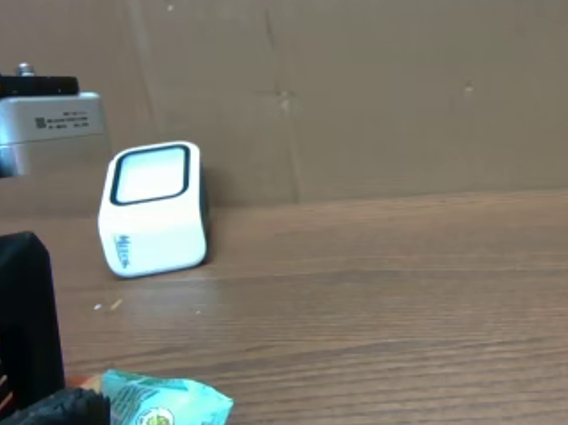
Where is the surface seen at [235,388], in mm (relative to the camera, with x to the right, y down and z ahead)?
(-30, 116, 392)

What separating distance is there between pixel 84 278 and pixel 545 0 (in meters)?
0.506

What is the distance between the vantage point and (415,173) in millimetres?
614

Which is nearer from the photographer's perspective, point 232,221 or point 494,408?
point 494,408

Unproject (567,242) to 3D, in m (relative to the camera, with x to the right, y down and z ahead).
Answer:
(0.249, 0.027, 0.476)

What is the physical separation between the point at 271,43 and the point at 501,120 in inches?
9.70

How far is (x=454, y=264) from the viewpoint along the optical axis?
48.0 cm

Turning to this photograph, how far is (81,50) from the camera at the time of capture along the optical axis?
65.1 centimetres

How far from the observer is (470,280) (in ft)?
1.486

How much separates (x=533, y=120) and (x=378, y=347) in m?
0.308

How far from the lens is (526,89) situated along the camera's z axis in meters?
0.546

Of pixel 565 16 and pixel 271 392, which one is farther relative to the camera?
pixel 565 16

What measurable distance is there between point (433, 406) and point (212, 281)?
0.247 meters

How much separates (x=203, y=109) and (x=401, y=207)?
237mm

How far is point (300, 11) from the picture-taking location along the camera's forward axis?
0.572 m

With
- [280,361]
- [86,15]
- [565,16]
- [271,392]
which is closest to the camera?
[271,392]

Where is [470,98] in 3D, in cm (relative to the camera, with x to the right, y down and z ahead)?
(19.0, -11.6, 56.4)

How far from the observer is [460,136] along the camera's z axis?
583 millimetres

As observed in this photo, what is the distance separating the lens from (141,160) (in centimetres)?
59.9

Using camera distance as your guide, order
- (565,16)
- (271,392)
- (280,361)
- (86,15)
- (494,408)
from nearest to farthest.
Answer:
(494,408) → (271,392) → (280,361) → (565,16) → (86,15)

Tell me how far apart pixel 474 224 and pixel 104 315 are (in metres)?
0.339

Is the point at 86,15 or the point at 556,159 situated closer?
the point at 556,159

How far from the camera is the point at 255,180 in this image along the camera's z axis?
0.667 metres
